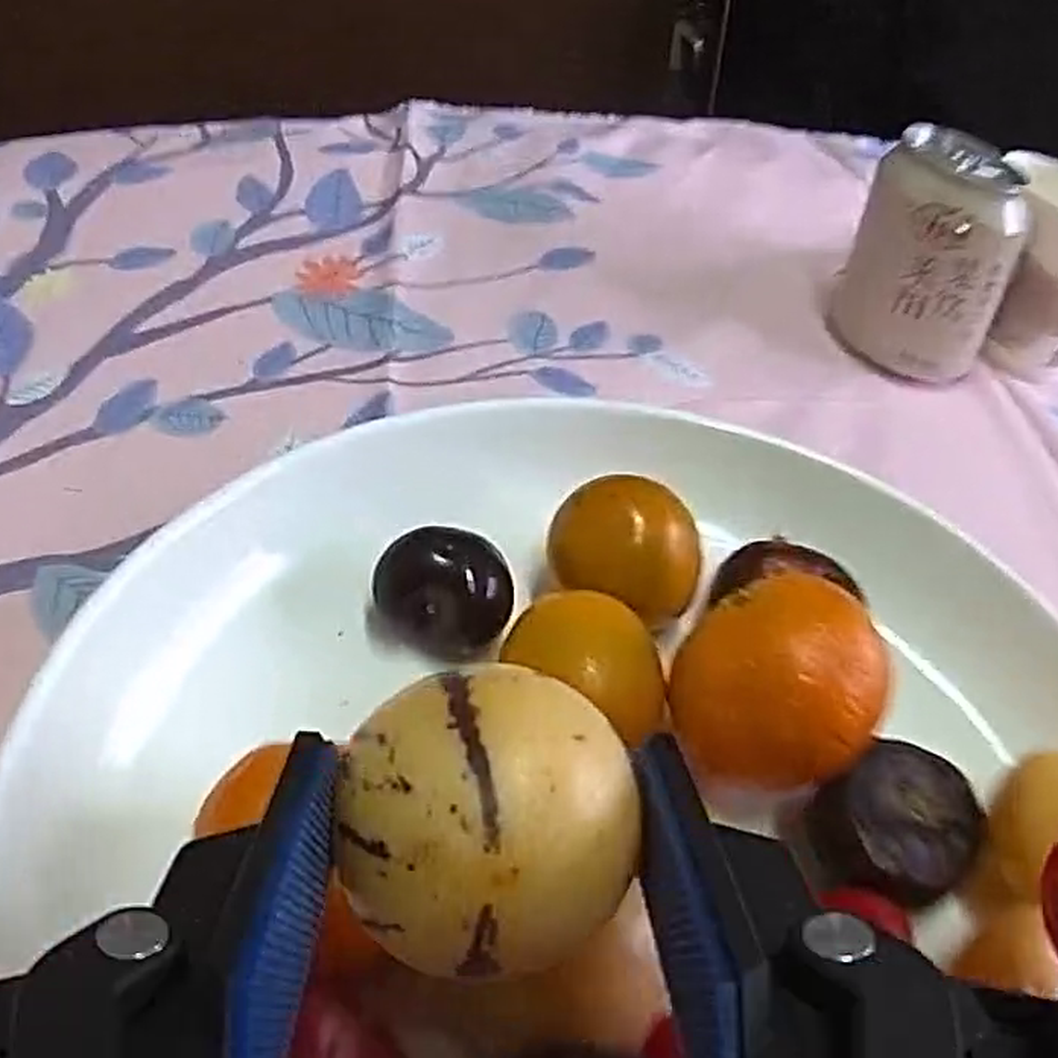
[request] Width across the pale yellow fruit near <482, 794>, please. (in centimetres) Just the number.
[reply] 3.6
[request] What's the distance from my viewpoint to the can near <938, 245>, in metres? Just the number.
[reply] 0.304
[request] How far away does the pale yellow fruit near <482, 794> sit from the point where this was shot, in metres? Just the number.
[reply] 0.100
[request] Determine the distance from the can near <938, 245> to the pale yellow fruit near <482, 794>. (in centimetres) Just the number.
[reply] 29.6
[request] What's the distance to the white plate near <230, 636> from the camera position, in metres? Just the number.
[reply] 0.204
